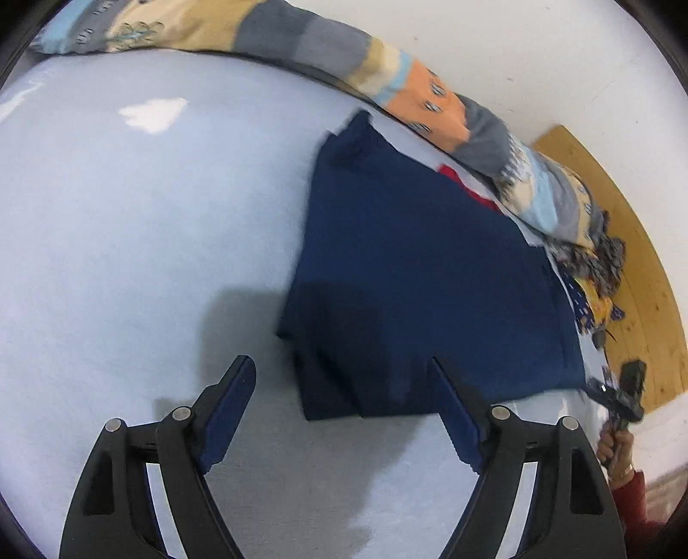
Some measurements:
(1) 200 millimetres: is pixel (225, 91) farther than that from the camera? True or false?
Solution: true
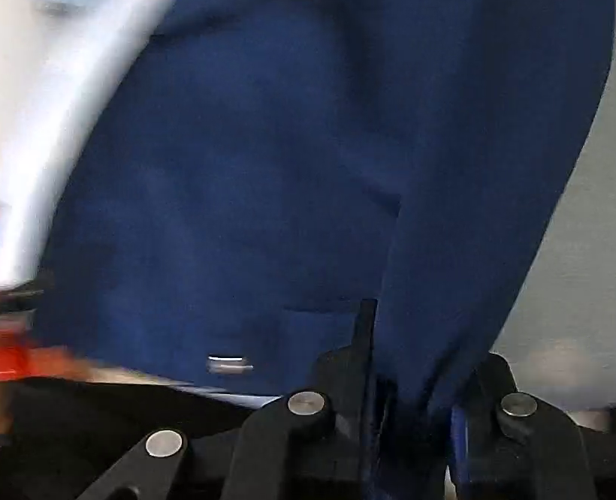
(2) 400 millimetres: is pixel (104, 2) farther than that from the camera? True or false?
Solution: true
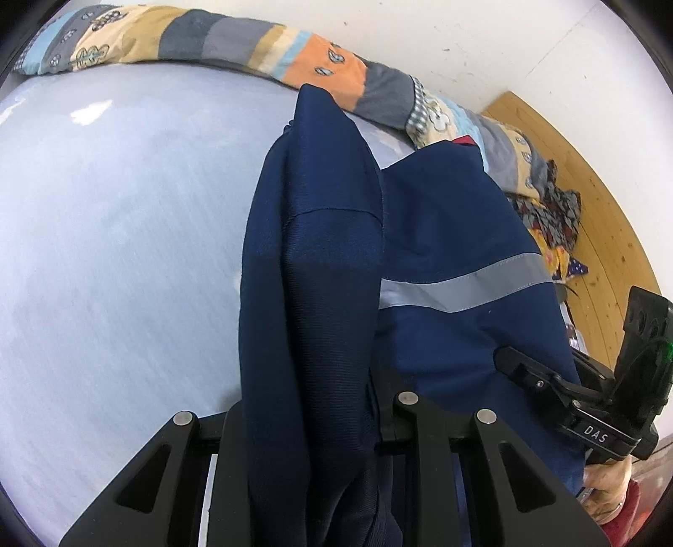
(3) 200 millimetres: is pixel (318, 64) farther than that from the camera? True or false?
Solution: true
